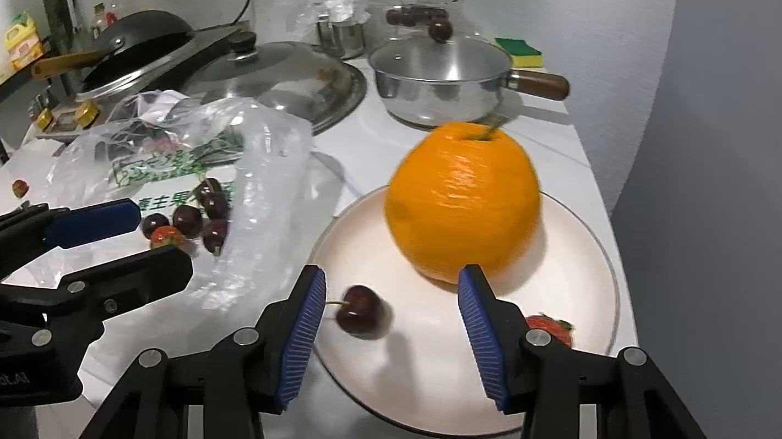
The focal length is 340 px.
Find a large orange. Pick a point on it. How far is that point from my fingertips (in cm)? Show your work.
Where the fingertips would meet: pixel (393, 278), depth ≈ 12.9 cm
Large orange: pixel (461, 202), depth ≈ 15.9 cm
Forward = object depth - fingertip depth = 15.9 - 12.9 = 3.0 cm
Right of the fingertips ≈ 3.3 cm
Down from the fingertips ≈ -2.8 cm
Total distance = √(forward² + right² + down²) = √(3.0² + 3.3² + (-2.8)²) = 5.3 cm
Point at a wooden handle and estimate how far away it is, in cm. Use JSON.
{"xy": [547, 85], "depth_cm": 33.2}
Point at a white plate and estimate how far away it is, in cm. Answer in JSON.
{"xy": [416, 376], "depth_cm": 16.3}
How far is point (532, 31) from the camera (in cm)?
55.5
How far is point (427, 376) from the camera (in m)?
0.162
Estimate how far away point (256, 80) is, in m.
0.385
